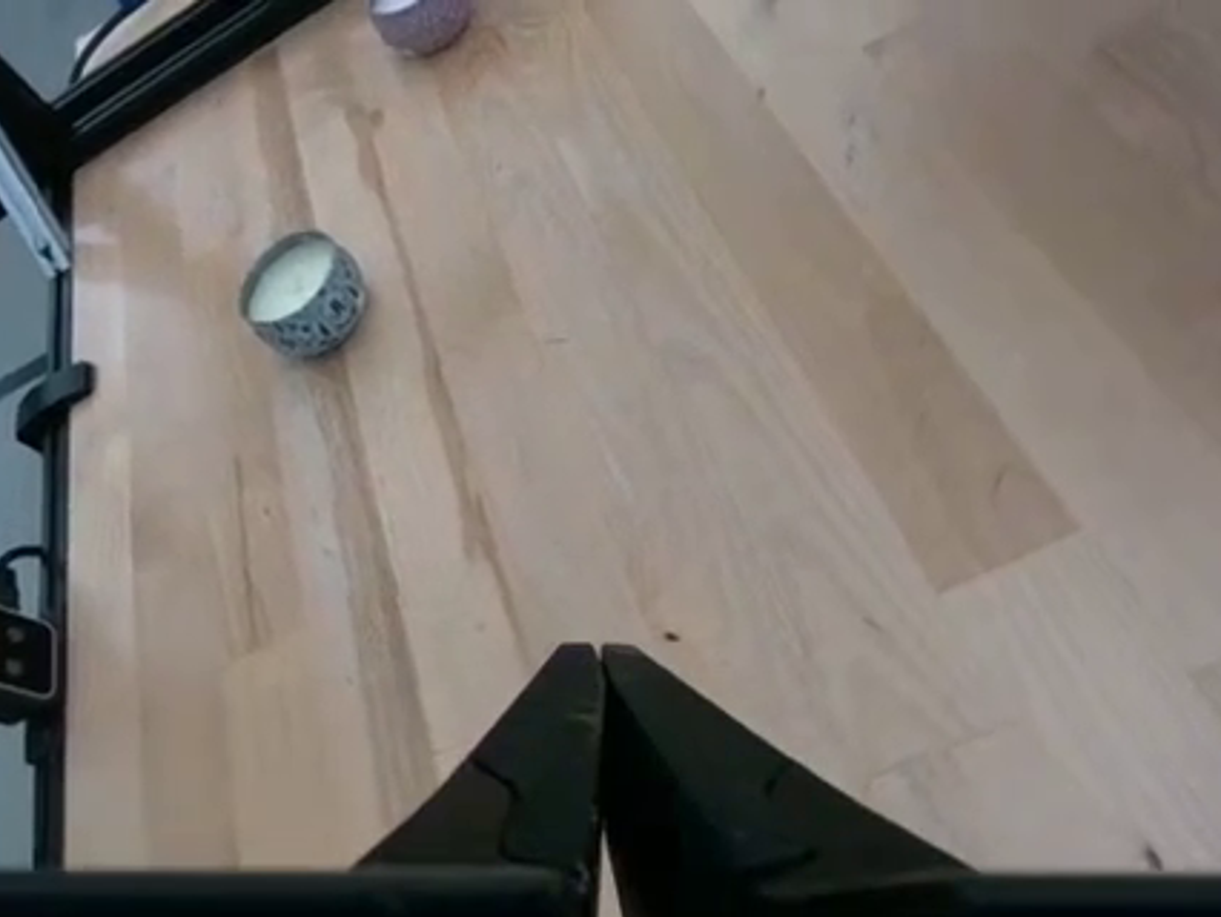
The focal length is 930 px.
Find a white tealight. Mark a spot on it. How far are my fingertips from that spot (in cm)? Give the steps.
Where the fingertips would meet: at (591, 680), depth ≈ 10.9 cm
White tealight: at (296, 276), depth ≈ 47.1 cm
Forward = object depth - fingertip depth = 47.1 - 10.9 = 36.2 cm
Right of the fingertips ≈ -11.5 cm
Down from the fingertips ≈ -14.3 cm
Total distance = sqrt(forward^2 + right^2 + down^2) = sqrt(36.2^2 + (-11.5)^2 + (-14.3)^2) = 40.6 cm
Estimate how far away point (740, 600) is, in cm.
33.1
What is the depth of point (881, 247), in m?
0.370
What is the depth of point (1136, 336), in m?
0.313
